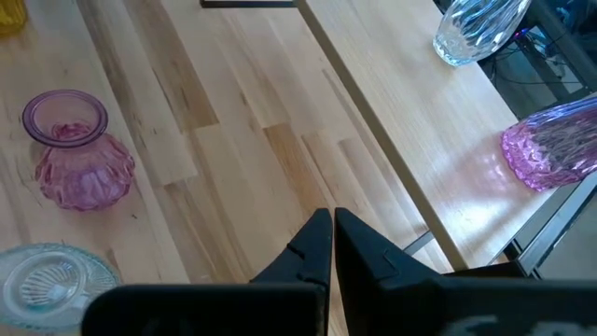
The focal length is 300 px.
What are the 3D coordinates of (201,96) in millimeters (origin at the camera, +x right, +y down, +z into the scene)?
(-115, -80, 337)

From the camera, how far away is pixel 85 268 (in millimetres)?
175

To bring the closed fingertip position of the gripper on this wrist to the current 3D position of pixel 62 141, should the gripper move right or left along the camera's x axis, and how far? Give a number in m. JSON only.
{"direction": "left", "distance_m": 0.140}

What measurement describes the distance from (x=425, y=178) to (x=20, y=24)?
388mm

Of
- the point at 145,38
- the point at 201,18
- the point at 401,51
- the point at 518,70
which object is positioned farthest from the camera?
the point at 518,70

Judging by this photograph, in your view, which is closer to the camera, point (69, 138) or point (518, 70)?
point (69, 138)

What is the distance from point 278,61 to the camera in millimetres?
412

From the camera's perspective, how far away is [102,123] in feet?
0.563

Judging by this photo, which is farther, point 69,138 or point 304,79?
point 304,79

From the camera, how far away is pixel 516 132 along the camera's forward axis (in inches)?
11.03

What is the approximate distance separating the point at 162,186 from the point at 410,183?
0.217 metres

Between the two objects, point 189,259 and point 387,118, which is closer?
point 387,118

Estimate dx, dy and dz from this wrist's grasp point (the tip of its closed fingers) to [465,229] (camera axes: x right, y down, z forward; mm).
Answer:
(106, 25, 107)

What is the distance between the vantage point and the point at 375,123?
0.743 feet

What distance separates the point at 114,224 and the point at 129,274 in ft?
0.144

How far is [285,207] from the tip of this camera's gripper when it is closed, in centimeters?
22.1

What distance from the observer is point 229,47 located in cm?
38.4

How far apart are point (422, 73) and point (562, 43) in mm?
2959

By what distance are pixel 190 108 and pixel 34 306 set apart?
0.218 meters

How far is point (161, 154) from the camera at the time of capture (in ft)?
0.957

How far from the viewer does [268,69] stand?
15.62 inches

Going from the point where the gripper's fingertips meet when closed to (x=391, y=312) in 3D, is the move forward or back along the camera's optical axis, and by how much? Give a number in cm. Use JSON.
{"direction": "back", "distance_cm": 5.7}

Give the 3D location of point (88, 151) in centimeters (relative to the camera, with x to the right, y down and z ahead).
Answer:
(-12.8, -1.0, 17.8)

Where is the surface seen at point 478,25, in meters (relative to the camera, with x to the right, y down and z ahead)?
(0.155, -0.127, 0.267)

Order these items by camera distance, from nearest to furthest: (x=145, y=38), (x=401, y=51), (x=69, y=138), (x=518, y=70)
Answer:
(x=69, y=138) → (x=401, y=51) → (x=145, y=38) → (x=518, y=70)

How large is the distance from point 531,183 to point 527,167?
0.65 inches

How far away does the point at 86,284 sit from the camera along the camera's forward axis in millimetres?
171
